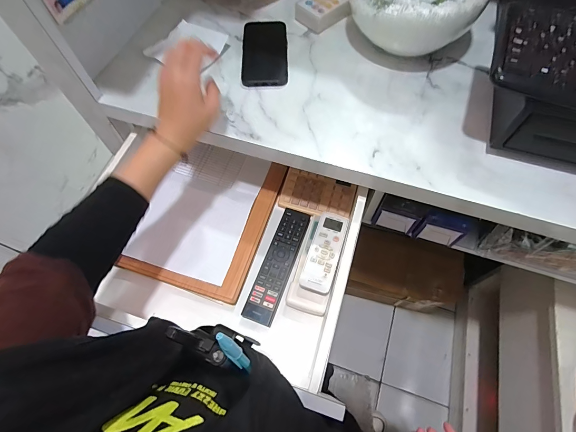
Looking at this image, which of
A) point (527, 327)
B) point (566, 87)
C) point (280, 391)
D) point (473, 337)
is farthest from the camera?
point (473, 337)

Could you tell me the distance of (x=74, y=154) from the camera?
1149 mm

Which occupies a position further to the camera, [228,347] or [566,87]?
[566,87]

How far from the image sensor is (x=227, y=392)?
0.821 feet

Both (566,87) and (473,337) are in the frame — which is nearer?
(566,87)

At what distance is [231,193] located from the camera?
553mm

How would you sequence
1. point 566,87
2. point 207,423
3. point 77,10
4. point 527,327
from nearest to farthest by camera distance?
1. point 207,423
2. point 566,87
3. point 77,10
4. point 527,327

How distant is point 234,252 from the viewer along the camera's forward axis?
52.0cm

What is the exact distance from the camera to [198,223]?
1.751ft

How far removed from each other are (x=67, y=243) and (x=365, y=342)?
3.184 feet

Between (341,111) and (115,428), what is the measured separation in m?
0.444

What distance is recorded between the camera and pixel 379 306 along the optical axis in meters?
1.105

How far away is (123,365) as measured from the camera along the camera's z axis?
0.739ft

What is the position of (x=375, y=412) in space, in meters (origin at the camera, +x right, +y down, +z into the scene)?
(0.267, 0.599, 0.957)

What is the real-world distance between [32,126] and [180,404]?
1.137 m

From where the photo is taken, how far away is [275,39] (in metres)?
0.532

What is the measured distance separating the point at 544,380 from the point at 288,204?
1.952ft

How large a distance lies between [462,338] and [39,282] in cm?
113.0

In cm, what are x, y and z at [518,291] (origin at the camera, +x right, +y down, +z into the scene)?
(56.6, 18.6, 77.2)

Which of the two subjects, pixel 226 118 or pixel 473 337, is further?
pixel 473 337

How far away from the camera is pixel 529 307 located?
2.343 ft

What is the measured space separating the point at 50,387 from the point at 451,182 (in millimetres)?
443

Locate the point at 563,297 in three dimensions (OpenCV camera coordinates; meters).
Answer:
(0.549, 0.162, 0.625)
